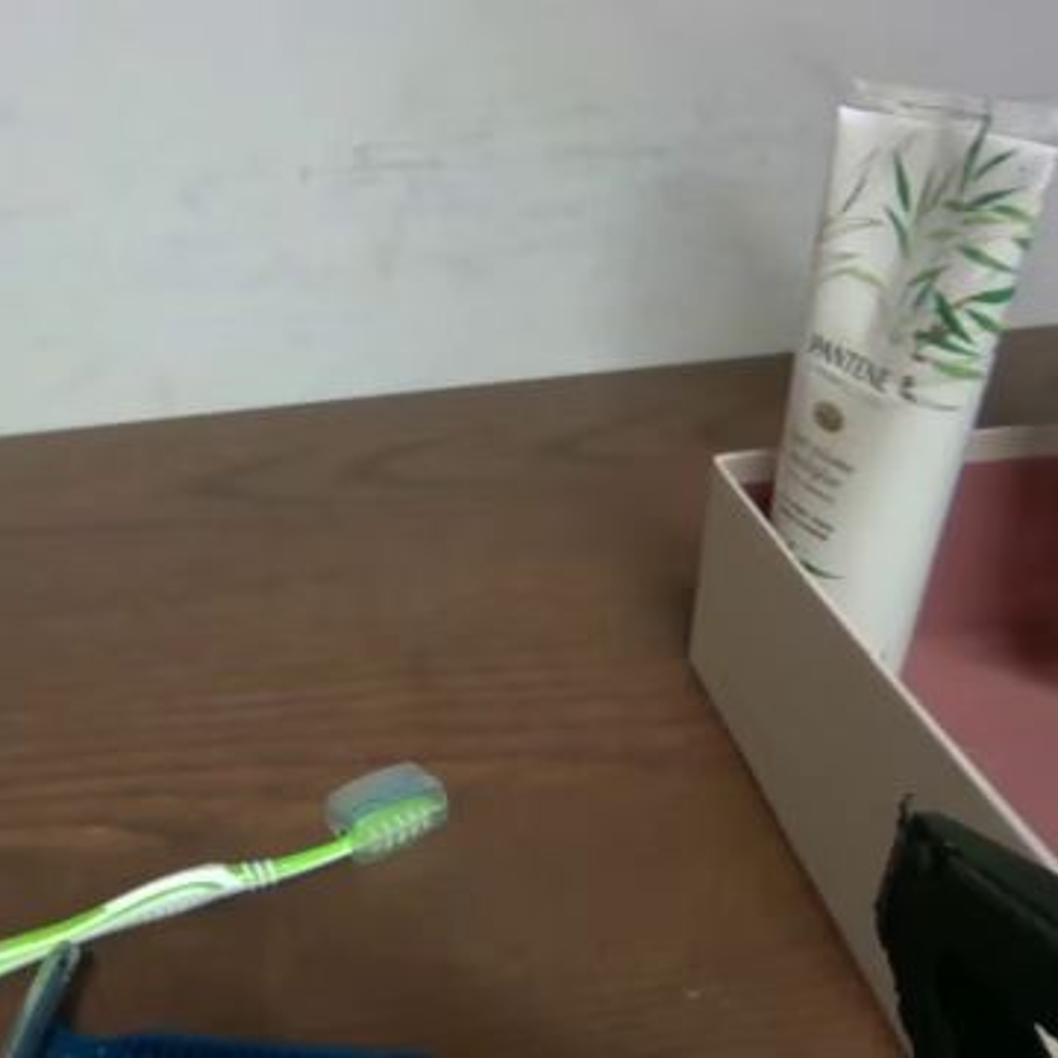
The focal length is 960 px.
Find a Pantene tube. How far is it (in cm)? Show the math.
Location: (944, 160)
Opposite edges: (804, 337), (983, 392)
Size in pixels = √((983 − 804)² + (392 − 337)²) = 187 px
Real size ≈ 5.0 cm
Depth = focal length × real size / size in pixels = 960 × 5.0 / 187 = 25.7 cm
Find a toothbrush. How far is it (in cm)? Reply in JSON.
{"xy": [389, 806], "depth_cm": 31.7}
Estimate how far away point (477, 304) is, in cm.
60.7
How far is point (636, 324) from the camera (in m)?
0.631
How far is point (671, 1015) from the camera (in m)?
0.260
